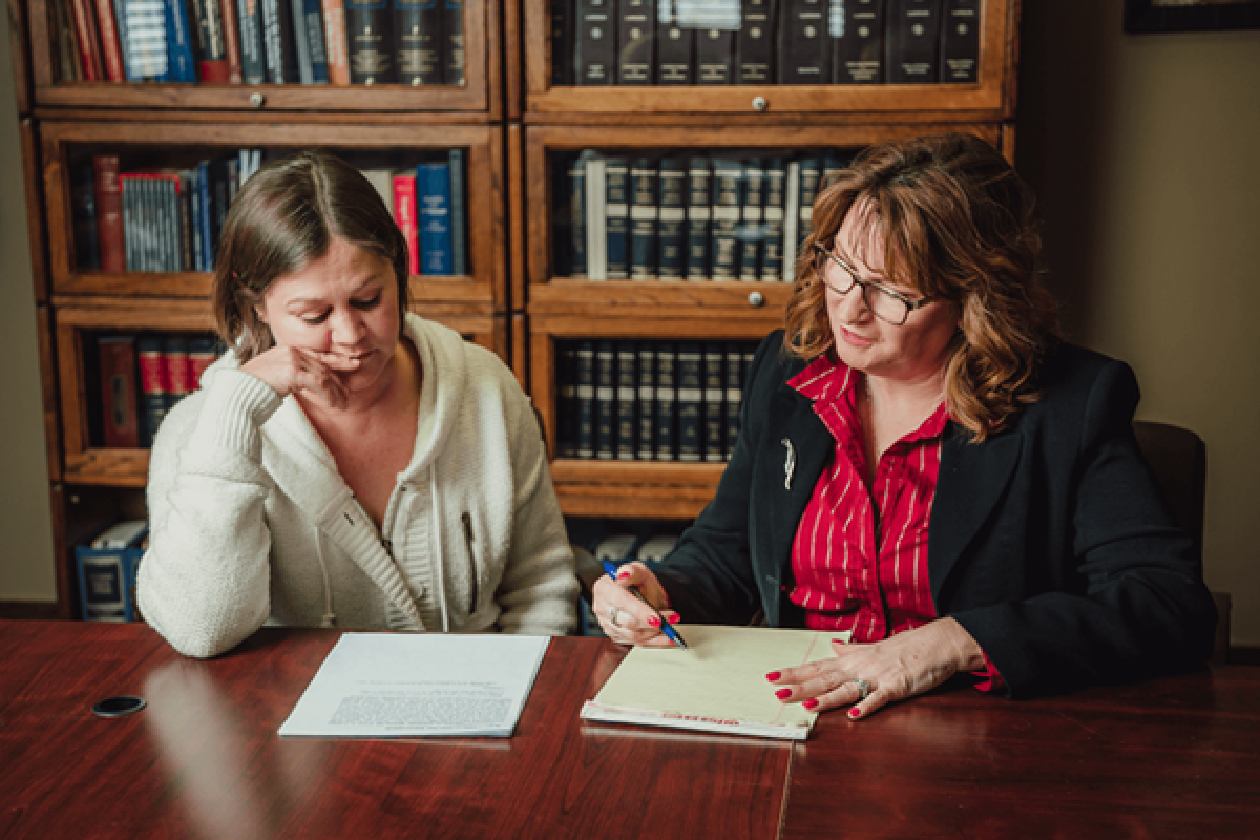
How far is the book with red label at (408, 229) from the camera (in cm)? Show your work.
Edges: (406, 172), (409, 274)
Physical span ~ 23.3 cm
Apparent span = sqrt((409 - 406)**2 + (274 - 172)**2) = 102 px
Focal length ~ 1100 px
Distance = focal length * physical span / apparent span = 1100 * 23.3 / 102 = 251.3 cm
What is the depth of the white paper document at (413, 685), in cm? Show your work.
Edges: (279, 734), (548, 637)
Physical span ~ 31.7 cm
Apparent span = sqrt((548 - 279)**2 + (734 - 637)**2) = 286 px
Distance = focal length * physical span / apparent span = 1100 * 31.7 / 286 = 121.9 cm
